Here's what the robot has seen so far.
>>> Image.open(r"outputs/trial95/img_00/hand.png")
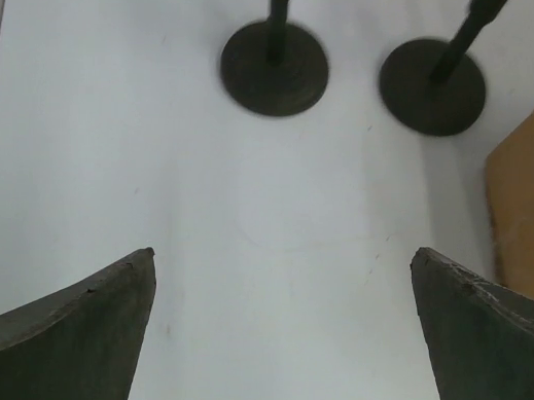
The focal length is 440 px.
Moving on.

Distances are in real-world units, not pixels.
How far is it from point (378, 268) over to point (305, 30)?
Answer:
25.2 centimeters
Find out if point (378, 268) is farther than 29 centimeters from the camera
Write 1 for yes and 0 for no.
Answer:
1
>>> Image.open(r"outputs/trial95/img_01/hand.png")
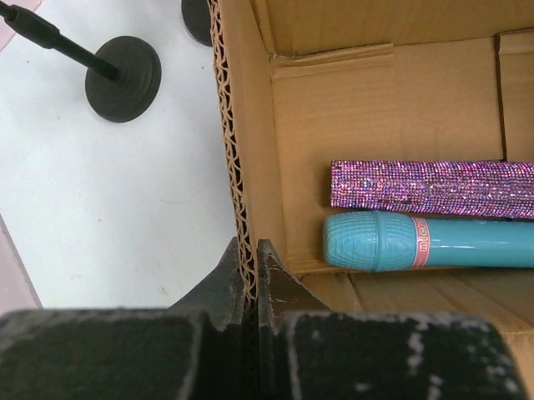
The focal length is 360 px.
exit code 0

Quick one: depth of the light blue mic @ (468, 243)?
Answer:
25.3 centimeters
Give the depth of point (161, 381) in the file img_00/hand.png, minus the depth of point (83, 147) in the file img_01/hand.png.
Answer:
-11.5 centimeters
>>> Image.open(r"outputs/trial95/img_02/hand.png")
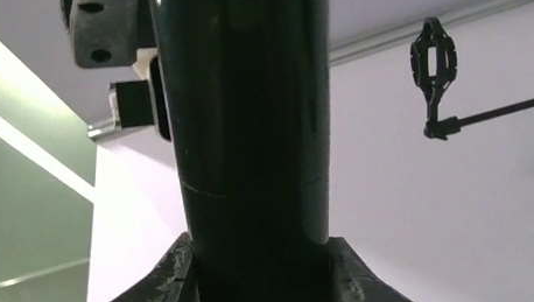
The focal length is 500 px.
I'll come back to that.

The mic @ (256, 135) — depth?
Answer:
10.1 centimeters
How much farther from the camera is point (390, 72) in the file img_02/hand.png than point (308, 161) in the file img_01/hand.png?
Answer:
65.2 centimeters
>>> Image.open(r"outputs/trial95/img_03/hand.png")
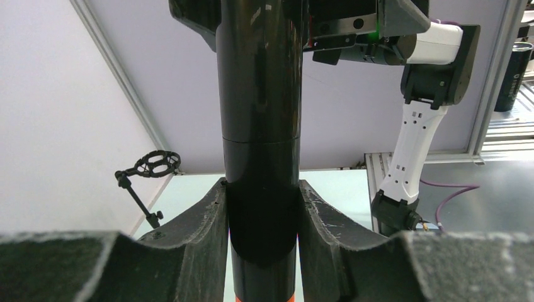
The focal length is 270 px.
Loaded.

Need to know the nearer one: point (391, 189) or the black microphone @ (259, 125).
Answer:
The black microphone @ (259, 125)
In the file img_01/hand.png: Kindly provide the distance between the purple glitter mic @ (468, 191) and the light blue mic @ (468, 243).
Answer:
3.8 centimeters
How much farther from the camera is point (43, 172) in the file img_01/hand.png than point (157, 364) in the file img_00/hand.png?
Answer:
13.1 centimeters
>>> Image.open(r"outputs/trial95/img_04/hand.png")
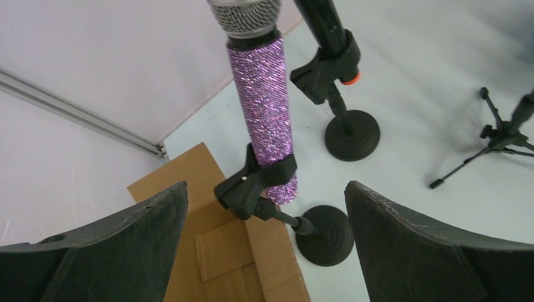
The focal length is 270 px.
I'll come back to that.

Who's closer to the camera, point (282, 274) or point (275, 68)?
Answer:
Point (275, 68)
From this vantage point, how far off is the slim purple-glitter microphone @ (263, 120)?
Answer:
22.4 centimeters
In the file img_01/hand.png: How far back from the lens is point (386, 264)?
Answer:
25.3 centimeters
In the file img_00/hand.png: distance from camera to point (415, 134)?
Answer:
43.2 centimeters
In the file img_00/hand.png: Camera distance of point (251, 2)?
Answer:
48.0 centimeters
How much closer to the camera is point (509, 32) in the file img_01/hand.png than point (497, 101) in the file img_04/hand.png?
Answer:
16.5 centimeters
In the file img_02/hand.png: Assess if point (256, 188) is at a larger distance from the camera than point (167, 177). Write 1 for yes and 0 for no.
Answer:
0
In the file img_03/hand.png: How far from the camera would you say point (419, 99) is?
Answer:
47.4 centimeters
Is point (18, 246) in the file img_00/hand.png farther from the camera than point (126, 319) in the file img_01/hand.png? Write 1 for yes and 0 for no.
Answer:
1
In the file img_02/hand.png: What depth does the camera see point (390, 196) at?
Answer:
82.2 centimeters
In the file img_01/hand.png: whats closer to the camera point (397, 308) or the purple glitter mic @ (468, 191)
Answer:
Point (397, 308)
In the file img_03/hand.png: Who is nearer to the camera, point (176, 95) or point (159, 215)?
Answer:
Point (159, 215)
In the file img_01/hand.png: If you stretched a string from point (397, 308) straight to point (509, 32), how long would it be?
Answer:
24.5 centimeters
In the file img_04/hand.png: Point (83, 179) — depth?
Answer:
55.7 centimeters
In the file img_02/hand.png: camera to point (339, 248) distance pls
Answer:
12.7 centimeters
